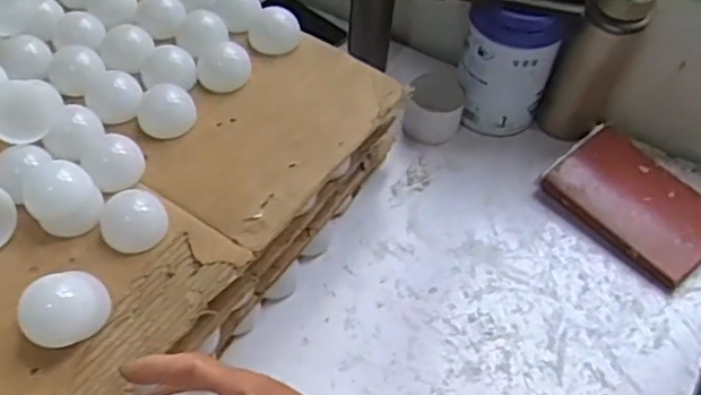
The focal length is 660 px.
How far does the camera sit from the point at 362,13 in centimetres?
97.1

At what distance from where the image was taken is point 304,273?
0.81 metres

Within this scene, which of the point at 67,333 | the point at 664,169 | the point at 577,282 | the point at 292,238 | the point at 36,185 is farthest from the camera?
the point at 664,169

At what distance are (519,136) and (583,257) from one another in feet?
0.68

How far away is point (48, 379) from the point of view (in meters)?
0.56

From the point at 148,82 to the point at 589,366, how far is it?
0.61 meters

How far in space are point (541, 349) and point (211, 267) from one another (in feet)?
1.28

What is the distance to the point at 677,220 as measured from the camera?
2.854ft

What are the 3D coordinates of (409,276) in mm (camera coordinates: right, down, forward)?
(73, 99, 825)

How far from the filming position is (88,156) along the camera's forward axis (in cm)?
69.3

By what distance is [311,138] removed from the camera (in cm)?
77.1

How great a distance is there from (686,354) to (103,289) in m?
0.65

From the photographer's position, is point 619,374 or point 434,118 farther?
point 434,118

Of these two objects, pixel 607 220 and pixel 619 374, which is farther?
pixel 607 220

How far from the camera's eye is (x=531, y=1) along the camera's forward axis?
82.1 cm

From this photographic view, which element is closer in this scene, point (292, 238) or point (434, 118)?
point (292, 238)

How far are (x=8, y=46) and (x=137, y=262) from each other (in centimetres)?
33.6

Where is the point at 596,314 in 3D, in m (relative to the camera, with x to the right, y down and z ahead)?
(0.293, 0.140, 0.805)

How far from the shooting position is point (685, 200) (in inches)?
35.07

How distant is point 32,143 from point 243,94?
0.25m

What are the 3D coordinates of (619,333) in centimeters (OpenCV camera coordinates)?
(31.4, 16.0, 79.0)

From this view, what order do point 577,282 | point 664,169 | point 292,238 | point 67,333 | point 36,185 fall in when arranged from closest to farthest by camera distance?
point 67,333
point 36,185
point 292,238
point 577,282
point 664,169

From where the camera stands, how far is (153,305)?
61.9 cm
